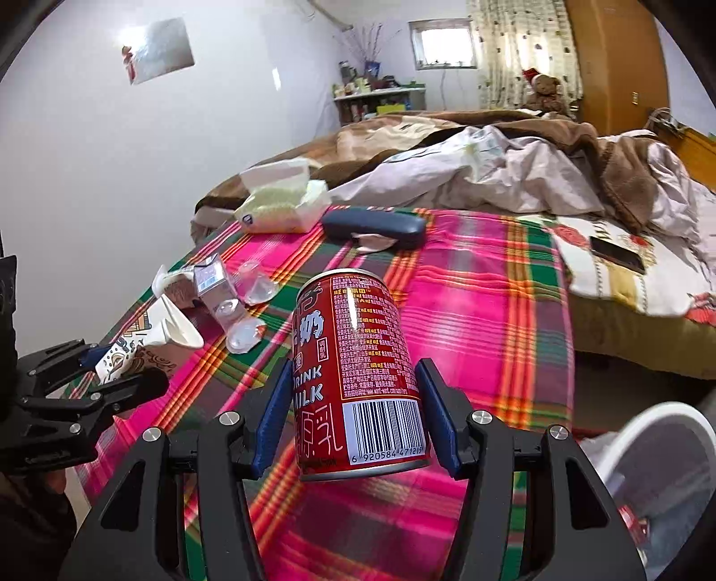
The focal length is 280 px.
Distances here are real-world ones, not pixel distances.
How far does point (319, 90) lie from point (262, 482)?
95.88 inches

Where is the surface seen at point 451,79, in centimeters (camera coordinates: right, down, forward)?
(86.7, -189.2, 171.2)

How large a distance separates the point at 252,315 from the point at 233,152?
4.960 feet

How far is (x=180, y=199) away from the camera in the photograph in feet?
3.866

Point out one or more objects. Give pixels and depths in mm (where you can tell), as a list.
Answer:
- white bin (658, 447)
- red milk can (354, 371): 88 mm

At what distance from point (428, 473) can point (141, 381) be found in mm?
178

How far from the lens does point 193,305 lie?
12.39 inches

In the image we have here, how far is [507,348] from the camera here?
0.196m

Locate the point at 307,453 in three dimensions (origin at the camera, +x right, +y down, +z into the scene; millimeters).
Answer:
(-14, 50, 79)

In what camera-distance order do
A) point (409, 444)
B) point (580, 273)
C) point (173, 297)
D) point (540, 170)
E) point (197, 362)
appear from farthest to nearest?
point (540, 170) > point (580, 273) > point (173, 297) > point (197, 362) > point (409, 444)

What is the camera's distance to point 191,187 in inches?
47.81

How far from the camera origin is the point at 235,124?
1303 mm

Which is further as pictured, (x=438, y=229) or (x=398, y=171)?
(x=398, y=171)

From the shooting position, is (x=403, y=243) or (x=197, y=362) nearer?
(x=197, y=362)

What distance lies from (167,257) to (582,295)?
161.9 cm

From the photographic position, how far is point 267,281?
30.2cm

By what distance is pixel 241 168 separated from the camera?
1.449m

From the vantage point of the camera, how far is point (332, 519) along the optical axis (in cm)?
13.1
